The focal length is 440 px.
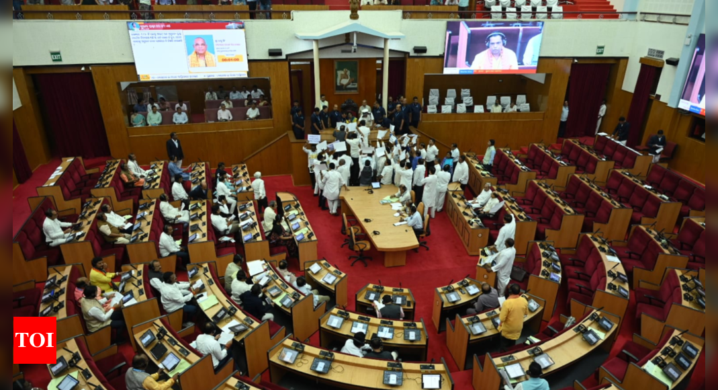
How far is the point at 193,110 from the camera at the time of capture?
59.7 ft

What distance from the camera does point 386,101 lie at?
1529 centimetres

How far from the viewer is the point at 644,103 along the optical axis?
1538 centimetres

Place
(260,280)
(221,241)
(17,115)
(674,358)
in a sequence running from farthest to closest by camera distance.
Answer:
(17,115) > (221,241) > (260,280) > (674,358)

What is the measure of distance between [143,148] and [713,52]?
15.8 m

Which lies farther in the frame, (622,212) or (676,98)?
(676,98)

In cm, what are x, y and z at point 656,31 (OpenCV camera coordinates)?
(1007, -553, 1495)

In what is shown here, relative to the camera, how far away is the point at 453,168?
13531mm

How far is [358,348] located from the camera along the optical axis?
680 centimetres

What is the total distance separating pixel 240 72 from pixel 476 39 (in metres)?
8.18

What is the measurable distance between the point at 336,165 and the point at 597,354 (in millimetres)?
8181

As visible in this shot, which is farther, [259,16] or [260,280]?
[259,16]

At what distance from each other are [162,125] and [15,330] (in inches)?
496

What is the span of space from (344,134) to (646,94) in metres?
10.7

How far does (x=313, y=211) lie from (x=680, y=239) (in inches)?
356

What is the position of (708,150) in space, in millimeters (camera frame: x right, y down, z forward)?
(905, -114, 1143)

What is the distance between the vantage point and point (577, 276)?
8945mm

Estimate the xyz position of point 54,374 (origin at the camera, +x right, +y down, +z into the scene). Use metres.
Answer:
(-4.13, 2.43, 5.99)

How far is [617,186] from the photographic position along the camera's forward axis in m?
12.4

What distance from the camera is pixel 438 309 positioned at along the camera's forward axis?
8.06m

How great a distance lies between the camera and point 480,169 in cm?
1346

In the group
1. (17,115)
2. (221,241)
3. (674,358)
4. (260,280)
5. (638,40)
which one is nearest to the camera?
(674,358)

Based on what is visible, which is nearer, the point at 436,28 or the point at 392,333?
the point at 392,333
